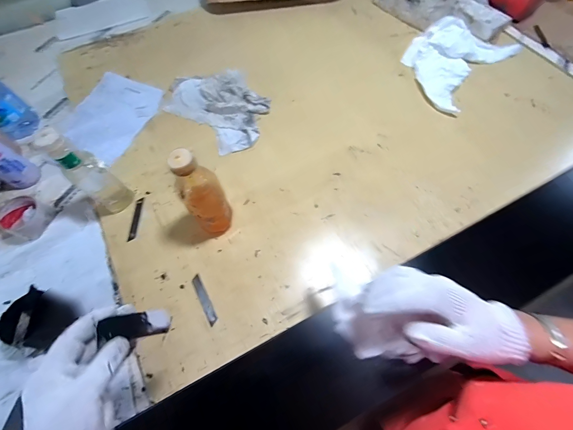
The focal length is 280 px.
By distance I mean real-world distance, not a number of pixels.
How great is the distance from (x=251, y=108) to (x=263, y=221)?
11.77 inches

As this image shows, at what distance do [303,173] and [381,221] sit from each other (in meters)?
0.197

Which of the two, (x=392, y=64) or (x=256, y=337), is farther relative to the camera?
(x=392, y=64)

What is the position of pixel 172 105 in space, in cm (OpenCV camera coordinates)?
(-28.9, -27.7, 71.6)

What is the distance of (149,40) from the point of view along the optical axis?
83.5 cm

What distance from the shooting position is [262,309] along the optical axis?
0.504m

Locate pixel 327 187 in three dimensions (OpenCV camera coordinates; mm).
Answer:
(89, -60, 617)

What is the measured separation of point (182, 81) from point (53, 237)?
475mm

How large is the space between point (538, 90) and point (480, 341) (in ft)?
2.502

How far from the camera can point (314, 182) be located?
2.049ft

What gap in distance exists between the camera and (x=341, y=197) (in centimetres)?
60.4

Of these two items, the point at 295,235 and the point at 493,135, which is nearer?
the point at 295,235

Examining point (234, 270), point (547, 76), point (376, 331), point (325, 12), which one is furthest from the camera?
point (325, 12)

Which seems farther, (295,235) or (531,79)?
(531,79)

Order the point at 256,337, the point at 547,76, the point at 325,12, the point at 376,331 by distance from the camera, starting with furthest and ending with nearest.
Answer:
the point at 325,12 → the point at 547,76 → the point at 256,337 → the point at 376,331

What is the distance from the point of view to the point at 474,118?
75.5 centimetres

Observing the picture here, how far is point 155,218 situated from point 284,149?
12.79 inches

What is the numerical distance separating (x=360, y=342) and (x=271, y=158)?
0.442 m

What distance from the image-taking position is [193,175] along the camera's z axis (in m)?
0.431

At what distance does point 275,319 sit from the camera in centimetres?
49.7

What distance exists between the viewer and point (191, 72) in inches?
31.76

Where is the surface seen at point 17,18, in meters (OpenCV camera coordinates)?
(-0.867, -0.633, 0.913)

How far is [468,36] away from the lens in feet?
2.465
